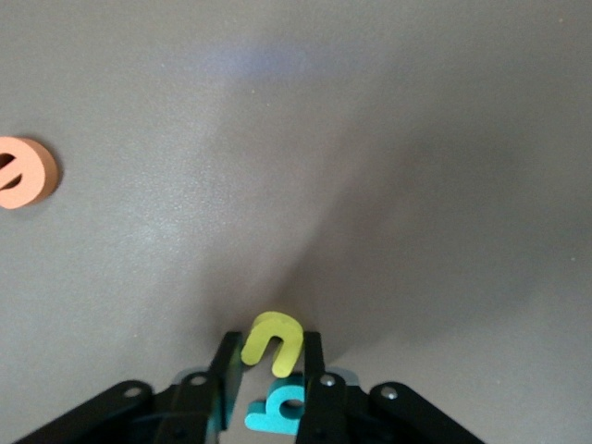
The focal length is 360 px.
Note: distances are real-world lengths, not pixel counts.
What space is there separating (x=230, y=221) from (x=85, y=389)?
0.103 meters

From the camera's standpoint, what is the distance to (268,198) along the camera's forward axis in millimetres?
147

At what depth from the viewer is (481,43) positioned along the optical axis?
0.138 meters

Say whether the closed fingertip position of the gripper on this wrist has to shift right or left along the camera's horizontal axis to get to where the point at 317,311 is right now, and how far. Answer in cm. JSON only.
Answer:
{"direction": "right", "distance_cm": 1.9}

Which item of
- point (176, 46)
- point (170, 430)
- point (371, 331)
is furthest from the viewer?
point (371, 331)

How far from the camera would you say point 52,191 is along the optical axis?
0.143 metres

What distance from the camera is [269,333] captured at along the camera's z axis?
149 mm

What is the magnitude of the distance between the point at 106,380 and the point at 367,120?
0.160 meters

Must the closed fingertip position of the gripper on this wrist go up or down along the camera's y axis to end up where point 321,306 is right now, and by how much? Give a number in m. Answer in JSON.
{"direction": "up", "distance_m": 0.024}

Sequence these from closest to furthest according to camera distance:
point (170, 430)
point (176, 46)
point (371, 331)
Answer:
point (170, 430)
point (176, 46)
point (371, 331)

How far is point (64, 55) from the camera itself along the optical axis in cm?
13.7

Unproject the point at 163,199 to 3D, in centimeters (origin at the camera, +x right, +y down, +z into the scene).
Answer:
(-5.5, -1.0, 14.6)

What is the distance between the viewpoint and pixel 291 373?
0.159 m

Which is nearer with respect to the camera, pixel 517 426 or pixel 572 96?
pixel 572 96

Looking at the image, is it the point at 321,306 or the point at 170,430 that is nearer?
the point at 170,430

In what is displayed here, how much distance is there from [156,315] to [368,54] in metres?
0.139

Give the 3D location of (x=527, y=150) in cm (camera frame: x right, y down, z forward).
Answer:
(9.4, -3.0, 14.5)

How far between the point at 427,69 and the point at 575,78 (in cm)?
5.9

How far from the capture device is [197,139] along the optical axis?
0.143m

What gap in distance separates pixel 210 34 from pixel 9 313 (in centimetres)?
14.5

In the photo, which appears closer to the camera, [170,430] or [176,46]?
[170,430]

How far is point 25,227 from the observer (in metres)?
0.147

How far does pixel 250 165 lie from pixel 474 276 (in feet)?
0.349

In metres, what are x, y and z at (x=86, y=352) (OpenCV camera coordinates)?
(-0.094, 0.057, 0.157)

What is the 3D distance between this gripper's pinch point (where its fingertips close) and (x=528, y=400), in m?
0.120

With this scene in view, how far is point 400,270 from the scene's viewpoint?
0.502ft

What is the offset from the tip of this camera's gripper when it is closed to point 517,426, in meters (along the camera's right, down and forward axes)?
(0.114, 0.036, 0.003)
